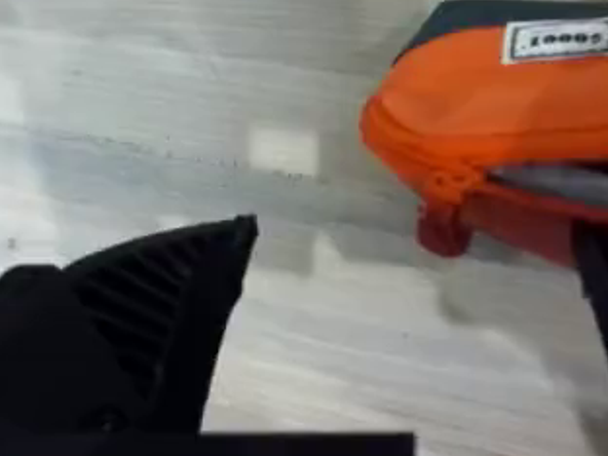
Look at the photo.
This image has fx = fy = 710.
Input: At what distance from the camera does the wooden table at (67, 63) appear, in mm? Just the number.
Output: 338
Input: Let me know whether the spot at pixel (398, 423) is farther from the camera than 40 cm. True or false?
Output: false
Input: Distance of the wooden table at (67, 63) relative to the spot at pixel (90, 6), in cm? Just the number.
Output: 2.9
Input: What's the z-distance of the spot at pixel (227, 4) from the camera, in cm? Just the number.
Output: 29.9
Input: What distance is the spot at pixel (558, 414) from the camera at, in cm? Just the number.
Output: 29.5
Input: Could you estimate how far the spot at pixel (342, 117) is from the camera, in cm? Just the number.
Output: 29.4
